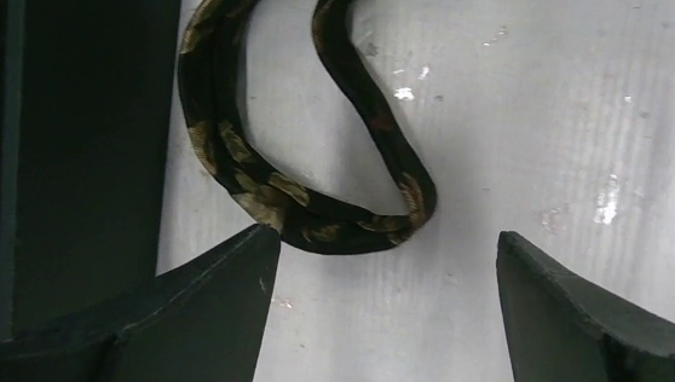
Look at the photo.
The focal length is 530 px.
Tell me the distance from the camera to pixel x=254, y=169. (Unit: centimeters) around 21.5 cm
Say the depth of pixel x=169, y=1. (Unit: centimeters) around 21.0 cm
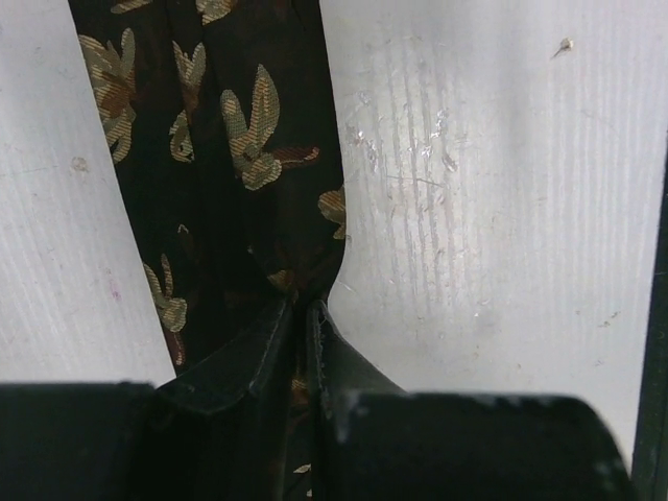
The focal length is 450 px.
Tell me the distance from the camera to pixel x=666, y=27. (Unit: centimeters) around 14.5 cm
Say the depth of pixel x=123, y=171. (Unit: centimeters) around 13.8 cm
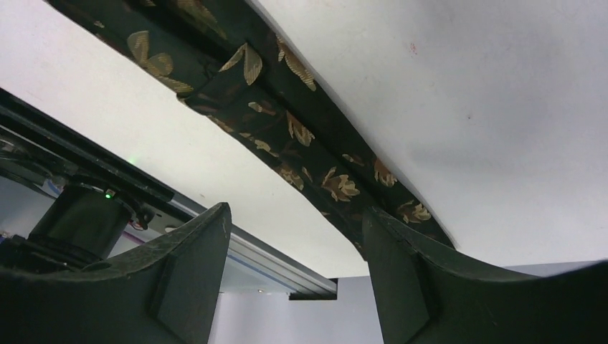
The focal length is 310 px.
Tell me the distance from the camera to pixel x=229, y=132. (Unit: centimeters) around 17.5 cm
Say the depth of pixel x=252, y=56. (Unit: centimeters) around 13.5 cm
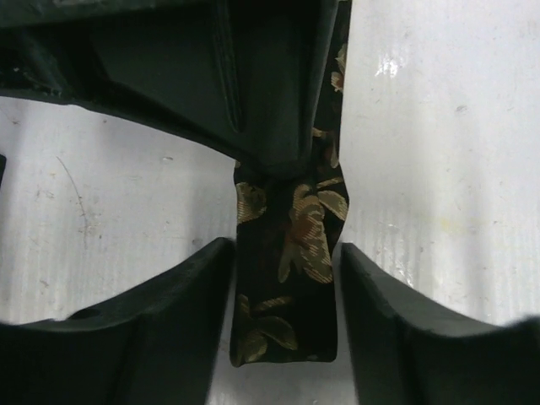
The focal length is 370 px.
Tell me the distance from the camera to pixel x=156, y=283. (Unit: centimeters) around 9.7 cm
Say the depth of pixel x=299, y=321. (Unit: centimeters) around 12.5 cm
